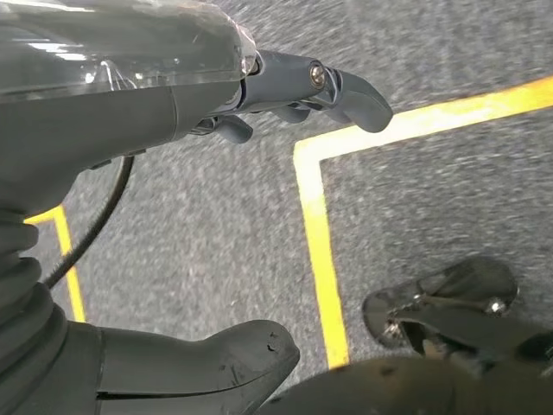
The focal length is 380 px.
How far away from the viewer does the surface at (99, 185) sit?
It's roughly 936 millimeters from the lens.
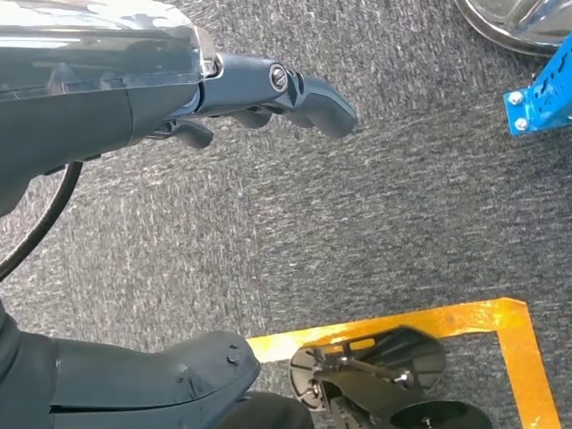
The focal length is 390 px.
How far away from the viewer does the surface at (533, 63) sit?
It's roughly 616 millimeters from the lens.
